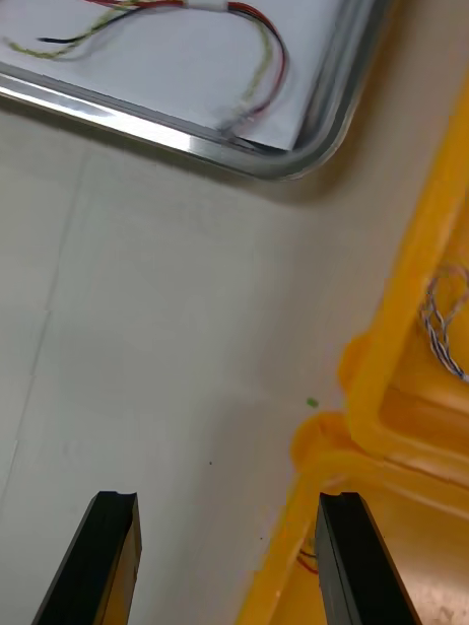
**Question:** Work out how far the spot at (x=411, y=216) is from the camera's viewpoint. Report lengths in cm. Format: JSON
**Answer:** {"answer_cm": 24.4}

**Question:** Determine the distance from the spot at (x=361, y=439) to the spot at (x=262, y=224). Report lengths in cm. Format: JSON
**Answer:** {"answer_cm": 13.8}

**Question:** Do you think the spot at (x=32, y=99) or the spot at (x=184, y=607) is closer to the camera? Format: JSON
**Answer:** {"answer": "spot at (x=32, y=99)"}

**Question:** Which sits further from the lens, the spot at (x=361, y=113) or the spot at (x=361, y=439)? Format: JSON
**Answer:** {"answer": "spot at (x=361, y=113)"}

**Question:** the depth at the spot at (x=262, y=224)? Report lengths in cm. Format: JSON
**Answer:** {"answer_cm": 25.2}

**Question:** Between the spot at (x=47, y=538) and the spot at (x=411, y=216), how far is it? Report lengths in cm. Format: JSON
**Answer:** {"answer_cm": 34.4}

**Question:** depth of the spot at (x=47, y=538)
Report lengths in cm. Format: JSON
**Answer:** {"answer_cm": 29.9}

